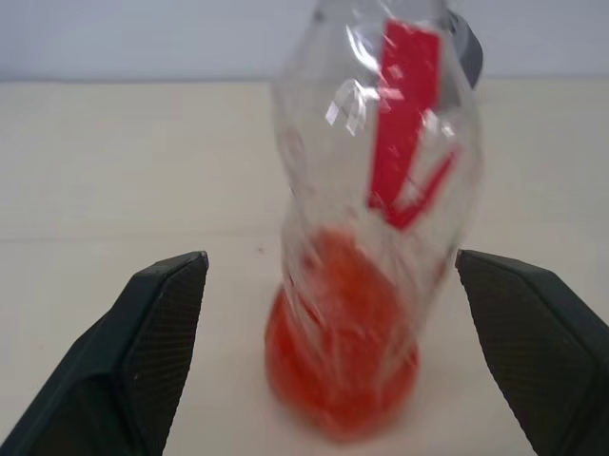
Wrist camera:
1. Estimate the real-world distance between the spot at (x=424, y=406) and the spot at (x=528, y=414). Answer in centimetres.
around 7.9 cm
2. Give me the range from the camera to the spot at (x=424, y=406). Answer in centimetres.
around 14.5 cm
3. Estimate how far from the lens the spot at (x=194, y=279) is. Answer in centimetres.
around 9.3 cm
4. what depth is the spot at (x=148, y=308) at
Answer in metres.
around 0.067 m
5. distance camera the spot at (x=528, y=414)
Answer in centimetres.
around 7.3 cm
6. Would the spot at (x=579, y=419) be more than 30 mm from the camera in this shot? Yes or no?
yes
